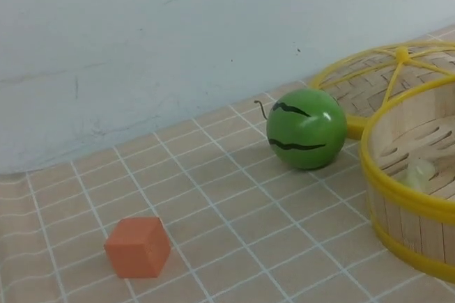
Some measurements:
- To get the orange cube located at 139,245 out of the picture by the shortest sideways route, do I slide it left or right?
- left
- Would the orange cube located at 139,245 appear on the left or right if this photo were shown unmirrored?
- left
